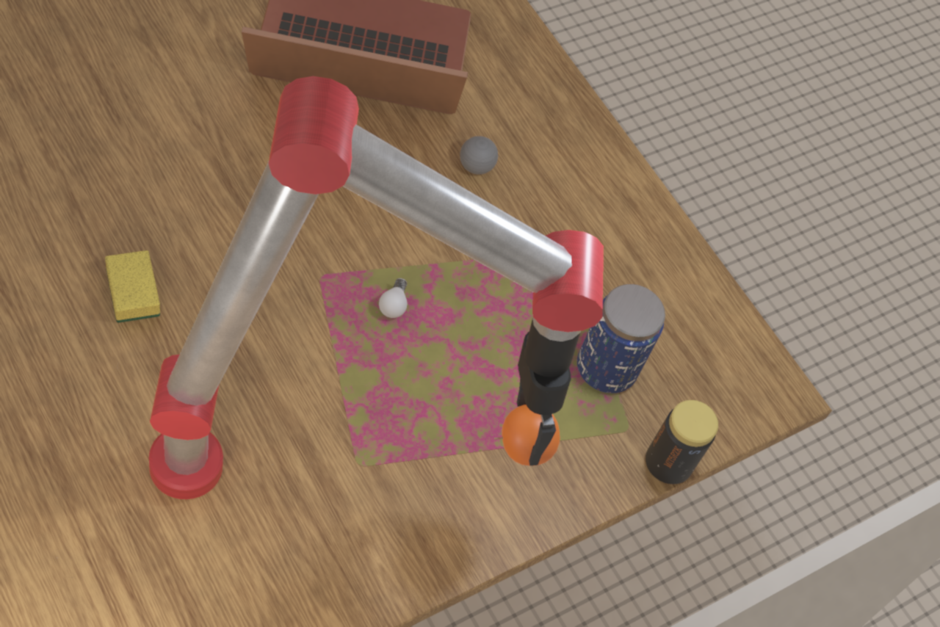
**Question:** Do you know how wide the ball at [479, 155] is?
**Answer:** Maybe 0.05 meters.

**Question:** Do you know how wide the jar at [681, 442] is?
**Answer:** I'd estimate 0.07 meters.

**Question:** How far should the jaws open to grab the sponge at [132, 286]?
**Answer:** Somewhere near 0.06 meters.

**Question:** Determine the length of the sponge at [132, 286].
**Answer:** I'd put the sponge at [132, 286] at 0.09 meters.

